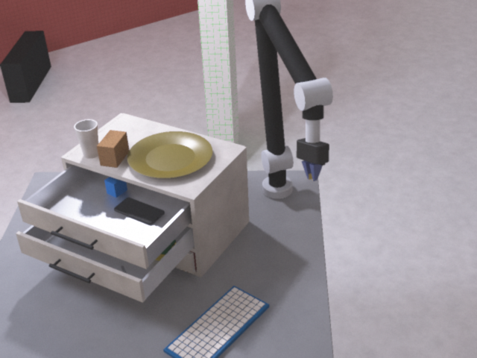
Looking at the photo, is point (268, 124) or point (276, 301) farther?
point (268, 124)

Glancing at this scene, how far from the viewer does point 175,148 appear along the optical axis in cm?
211.0

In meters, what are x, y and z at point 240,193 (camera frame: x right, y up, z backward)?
(0.006, -0.046, -2.154)

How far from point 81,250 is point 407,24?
169.16 inches

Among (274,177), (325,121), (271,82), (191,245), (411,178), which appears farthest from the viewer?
(325,121)

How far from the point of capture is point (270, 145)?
228.7 centimetres

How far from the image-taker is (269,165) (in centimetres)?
228.6

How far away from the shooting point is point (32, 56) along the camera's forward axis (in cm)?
481.7

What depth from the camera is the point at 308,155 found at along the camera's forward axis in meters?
2.01

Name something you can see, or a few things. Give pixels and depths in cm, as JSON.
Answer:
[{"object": "keyboard", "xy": [218, 326], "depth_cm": 187.8}, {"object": "phone", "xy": [139, 211], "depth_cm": 199.6}]

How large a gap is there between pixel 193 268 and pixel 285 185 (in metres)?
0.50

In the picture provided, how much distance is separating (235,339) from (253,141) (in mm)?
2478

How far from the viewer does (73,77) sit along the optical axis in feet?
16.62

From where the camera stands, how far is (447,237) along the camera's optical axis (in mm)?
3427

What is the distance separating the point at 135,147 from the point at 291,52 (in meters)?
0.56

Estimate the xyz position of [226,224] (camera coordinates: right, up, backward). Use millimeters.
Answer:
(-38, -140, -2120)

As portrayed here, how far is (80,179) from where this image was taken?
2.16m

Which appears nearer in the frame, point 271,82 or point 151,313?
point 151,313
